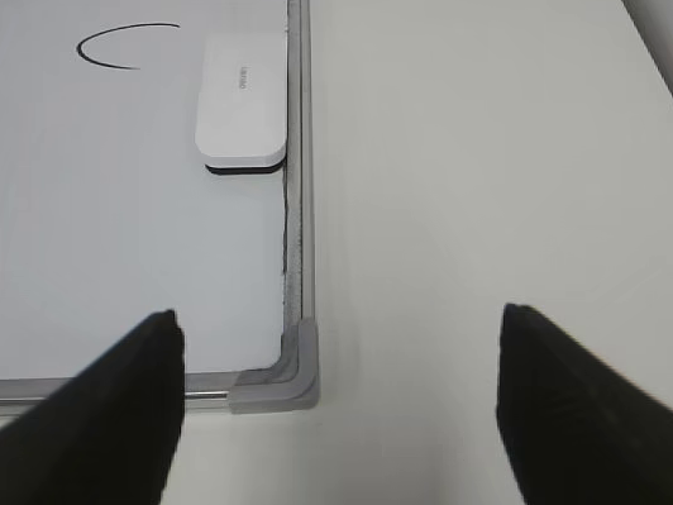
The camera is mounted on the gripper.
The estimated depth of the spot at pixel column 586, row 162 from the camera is 43.9 cm.
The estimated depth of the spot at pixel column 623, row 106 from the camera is 47.1 cm.
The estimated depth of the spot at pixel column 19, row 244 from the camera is 39.0 cm.
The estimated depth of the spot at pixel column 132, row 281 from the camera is 37.6 cm.
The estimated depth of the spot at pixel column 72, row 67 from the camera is 48.3 cm.
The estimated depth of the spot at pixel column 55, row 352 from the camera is 35.0 cm.
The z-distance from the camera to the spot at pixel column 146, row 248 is 38.8 cm.
